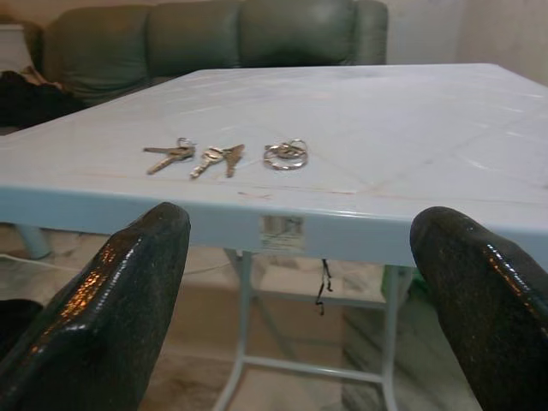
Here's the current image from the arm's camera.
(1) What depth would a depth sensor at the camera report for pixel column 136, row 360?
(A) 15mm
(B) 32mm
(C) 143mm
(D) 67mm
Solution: (D) 67mm
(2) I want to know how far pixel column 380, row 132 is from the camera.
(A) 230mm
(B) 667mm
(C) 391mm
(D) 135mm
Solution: (C) 391mm
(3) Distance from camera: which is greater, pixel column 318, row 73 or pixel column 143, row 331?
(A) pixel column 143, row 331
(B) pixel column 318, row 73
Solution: (B) pixel column 318, row 73
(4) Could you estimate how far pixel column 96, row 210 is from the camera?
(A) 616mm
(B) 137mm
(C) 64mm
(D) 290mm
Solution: (D) 290mm
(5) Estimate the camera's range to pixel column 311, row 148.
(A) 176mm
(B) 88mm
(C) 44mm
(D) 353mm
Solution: (D) 353mm
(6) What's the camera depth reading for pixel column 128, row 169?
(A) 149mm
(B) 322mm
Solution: (B) 322mm
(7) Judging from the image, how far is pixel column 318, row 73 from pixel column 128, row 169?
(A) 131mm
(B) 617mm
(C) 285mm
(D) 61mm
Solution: (B) 617mm
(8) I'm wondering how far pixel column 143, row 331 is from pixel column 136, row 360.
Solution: 5mm
